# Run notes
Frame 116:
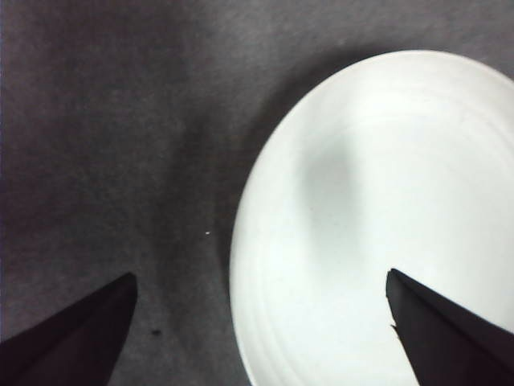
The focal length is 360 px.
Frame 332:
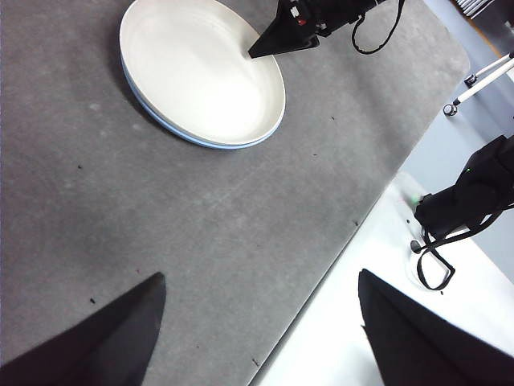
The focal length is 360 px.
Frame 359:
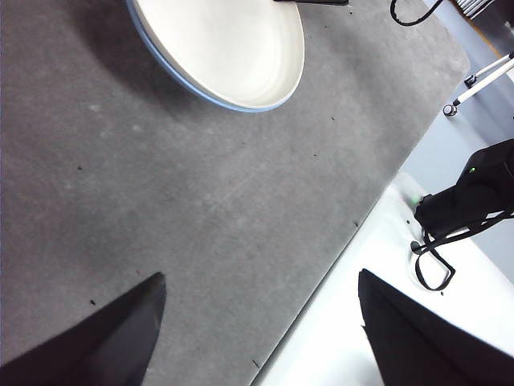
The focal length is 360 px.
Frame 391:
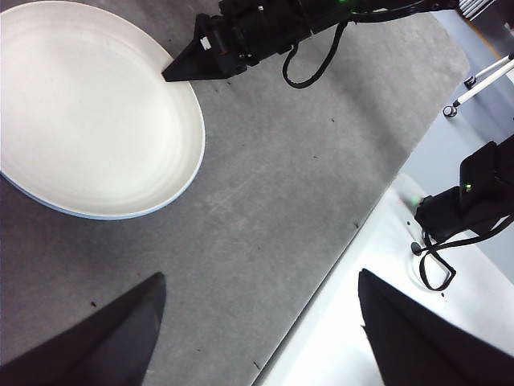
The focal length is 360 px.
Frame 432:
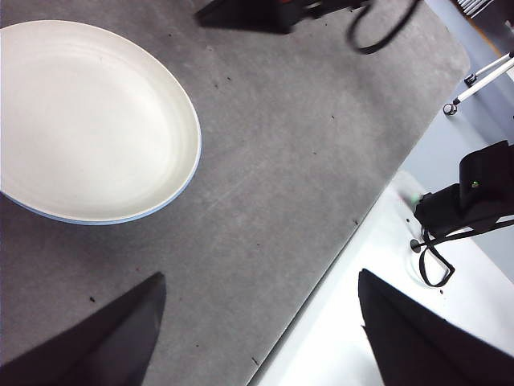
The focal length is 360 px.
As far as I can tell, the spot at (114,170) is 330mm from the camera.
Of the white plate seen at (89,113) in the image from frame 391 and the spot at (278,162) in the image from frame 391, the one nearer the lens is the white plate seen at (89,113) in the image from frame 391.
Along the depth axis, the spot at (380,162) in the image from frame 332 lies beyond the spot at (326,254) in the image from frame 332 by 112mm.
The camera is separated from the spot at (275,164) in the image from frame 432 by 451mm.
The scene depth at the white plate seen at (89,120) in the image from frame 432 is 332mm.
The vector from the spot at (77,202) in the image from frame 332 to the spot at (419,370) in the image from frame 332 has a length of 319mm.
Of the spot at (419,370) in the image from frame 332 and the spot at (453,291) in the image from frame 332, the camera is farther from the spot at (453,291) in the image from frame 332.
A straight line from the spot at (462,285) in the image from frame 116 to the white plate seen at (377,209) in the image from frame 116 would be 64mm long.
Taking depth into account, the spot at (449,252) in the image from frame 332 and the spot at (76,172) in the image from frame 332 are 503mm apart.
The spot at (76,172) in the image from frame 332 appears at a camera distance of 337mm.
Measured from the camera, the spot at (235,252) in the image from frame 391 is 385mm away.
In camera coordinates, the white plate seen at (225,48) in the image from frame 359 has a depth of 390mm.
